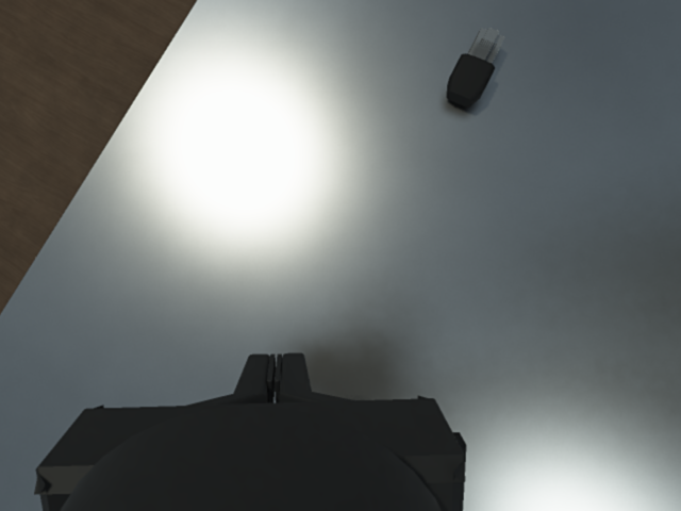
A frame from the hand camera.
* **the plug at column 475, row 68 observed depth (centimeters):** 22.2
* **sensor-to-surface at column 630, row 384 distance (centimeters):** 21.1
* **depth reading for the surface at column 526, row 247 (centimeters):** 22.2
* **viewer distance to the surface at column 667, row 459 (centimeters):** 20.7
